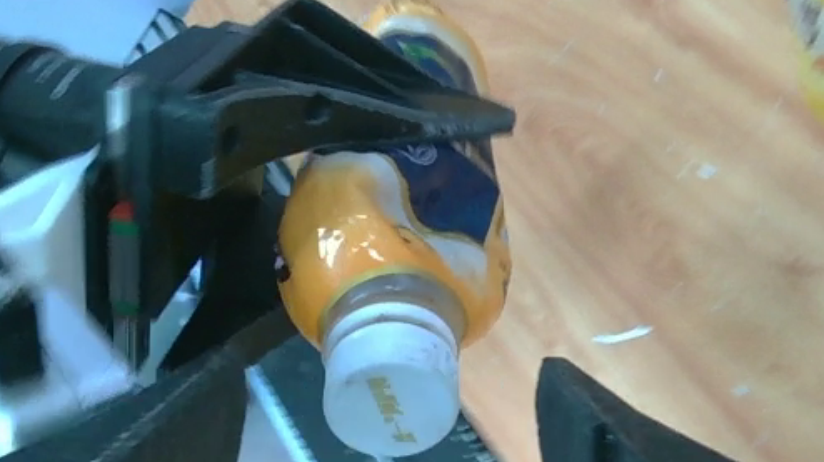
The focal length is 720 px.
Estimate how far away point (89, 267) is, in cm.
15.7
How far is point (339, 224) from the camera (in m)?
0.18
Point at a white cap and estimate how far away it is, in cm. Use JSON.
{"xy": [391, 344], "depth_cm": 15.3}
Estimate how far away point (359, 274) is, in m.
0.17
